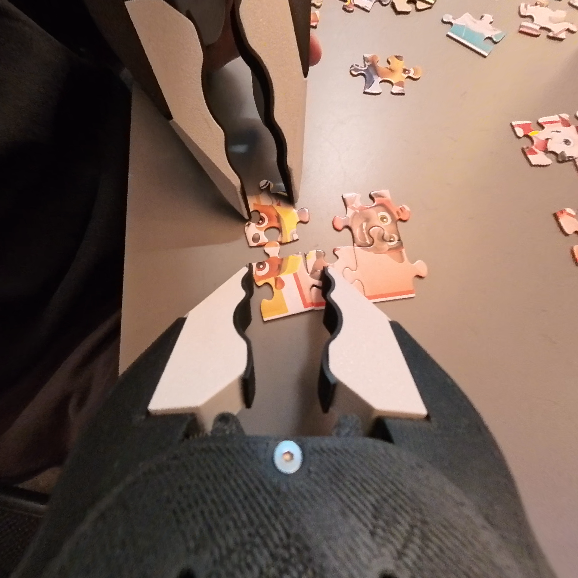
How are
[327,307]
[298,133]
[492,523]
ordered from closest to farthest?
[492,523], [327,307], [298,133]

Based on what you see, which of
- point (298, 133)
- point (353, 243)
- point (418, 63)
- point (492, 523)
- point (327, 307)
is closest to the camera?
point (492, 523)

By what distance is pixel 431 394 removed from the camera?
0.07 metres

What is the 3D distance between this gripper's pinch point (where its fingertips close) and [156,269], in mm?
86

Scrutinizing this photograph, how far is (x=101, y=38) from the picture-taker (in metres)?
0.20

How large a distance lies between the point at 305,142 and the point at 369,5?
0.15 metres

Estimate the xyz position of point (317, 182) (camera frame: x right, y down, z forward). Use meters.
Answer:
(0.020, -0.076, 0.174)

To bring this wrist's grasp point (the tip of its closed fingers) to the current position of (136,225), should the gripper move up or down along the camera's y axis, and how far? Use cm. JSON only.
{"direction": "up", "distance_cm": 2.9}

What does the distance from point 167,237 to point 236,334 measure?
111mm

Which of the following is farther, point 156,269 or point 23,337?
point 23,337

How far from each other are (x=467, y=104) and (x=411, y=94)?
0.146 feet

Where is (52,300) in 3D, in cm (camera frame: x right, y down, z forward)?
(-17.7, 0.9, 18.2)

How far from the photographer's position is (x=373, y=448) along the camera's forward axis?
51 mm

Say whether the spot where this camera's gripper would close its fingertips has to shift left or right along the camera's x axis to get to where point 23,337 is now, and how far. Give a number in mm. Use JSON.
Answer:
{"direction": "left", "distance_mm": 195}

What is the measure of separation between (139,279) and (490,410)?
0.738 ft

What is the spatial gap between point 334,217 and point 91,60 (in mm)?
235

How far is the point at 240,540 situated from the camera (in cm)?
4.0

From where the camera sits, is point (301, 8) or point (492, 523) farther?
point (301, 8)

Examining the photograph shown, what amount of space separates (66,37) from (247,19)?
186 mm

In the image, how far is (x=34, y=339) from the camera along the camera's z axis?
0.604ft

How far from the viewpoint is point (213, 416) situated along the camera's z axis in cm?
6.5

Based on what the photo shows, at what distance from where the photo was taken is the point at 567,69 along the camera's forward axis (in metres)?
0.20

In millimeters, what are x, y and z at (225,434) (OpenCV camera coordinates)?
(-15, 34, 56)

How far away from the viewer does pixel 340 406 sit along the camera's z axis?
7.3 cm

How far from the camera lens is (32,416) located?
194mm

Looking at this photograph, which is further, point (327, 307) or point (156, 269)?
point (156, 269)

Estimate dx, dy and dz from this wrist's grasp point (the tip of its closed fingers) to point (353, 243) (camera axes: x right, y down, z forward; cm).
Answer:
(4.3, -1.6, 1.0)
